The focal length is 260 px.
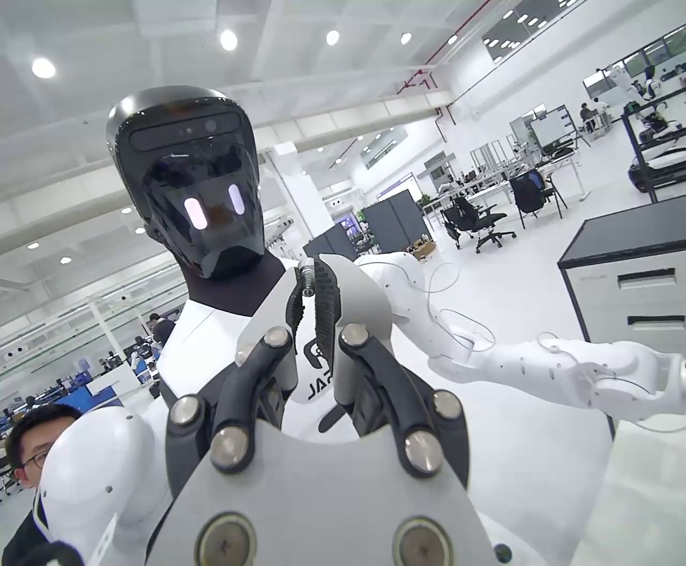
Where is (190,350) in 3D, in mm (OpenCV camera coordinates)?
(-162, 90, 303)

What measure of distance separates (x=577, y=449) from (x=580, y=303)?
694 millimetres

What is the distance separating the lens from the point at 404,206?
155.06 inches

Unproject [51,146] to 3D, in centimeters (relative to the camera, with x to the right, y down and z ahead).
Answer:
(-351.0, -163.7, 305.8)

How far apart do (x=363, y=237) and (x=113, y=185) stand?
3.797 meters

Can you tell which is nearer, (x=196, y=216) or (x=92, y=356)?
(x=196, y=216)

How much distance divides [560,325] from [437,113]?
619.2cm

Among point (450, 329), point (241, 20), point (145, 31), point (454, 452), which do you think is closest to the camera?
point (454, 452)

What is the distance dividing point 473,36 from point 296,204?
515.1 centimetres

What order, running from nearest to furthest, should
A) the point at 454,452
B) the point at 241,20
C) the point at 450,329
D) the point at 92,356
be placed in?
the point at 454,452 < the point at 450,329 < the point at 241,20 < the point at 92,356

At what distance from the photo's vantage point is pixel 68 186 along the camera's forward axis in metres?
3.444

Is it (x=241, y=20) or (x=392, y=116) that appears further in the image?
(x=392, y=116)

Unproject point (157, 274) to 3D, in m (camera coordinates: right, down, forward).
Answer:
(-3.623, 0.000, 5.450)

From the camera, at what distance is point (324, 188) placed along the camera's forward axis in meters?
6.252

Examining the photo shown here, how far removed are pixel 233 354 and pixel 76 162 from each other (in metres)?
4.955

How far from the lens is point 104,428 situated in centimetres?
27.6

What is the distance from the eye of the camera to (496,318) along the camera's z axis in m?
2.158

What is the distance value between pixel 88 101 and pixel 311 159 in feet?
13.015

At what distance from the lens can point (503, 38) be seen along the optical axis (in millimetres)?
4532

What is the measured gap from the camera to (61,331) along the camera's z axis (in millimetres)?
4794

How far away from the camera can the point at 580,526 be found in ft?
2.206

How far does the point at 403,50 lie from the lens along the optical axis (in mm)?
4618

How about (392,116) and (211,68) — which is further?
(392,116)
